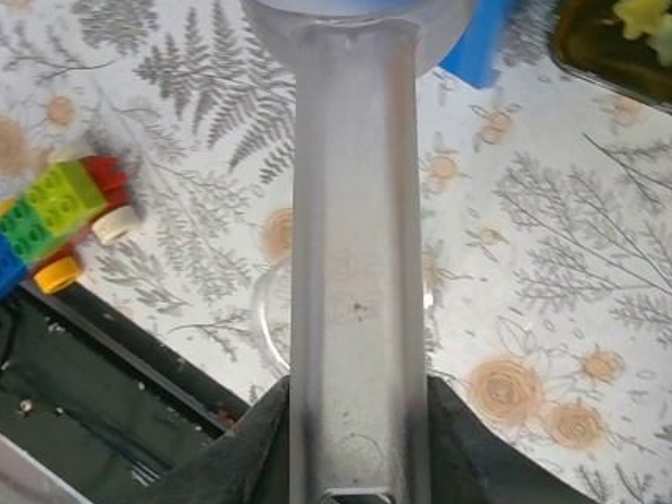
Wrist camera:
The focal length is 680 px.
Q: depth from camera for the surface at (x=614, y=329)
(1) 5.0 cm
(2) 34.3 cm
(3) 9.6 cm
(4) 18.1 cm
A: 2
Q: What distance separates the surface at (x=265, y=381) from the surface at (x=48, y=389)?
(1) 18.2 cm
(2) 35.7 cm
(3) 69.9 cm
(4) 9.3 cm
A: 1
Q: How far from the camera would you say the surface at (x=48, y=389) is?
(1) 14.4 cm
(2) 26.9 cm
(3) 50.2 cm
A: 3
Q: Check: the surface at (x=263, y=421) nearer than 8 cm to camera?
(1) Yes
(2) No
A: 2
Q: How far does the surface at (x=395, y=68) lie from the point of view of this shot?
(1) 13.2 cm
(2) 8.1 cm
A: 1
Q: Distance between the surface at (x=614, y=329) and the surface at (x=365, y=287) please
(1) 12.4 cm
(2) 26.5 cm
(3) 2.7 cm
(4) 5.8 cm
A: 2
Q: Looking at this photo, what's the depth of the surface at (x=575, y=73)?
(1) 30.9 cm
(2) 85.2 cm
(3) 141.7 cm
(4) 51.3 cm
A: 1
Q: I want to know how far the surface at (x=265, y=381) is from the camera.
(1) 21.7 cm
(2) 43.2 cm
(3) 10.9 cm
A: 2
